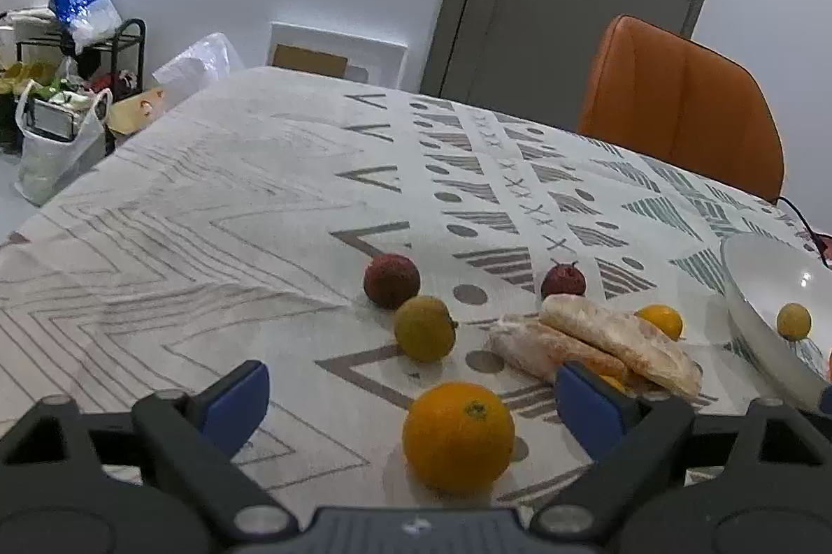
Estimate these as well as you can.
Which of the small orange fruit at (456, 438) or the yellow-green fruit at (421, 321) leaves more empty space between itself and the bottom of the image? Format: JSON Answer: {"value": "the yellow-green fruit"}
When handing tools across in bottom-to-top image order, which of the yellow-green fruit at (421, 321) or the small orange fruit at (456, 438) passes over last? Format: JSON Answer: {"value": "the yellow-green fruit"}
Pushing the white plate at (768, 274) rightward: does that bring it nearer the image centre? Format: JSON Answer: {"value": "no"}
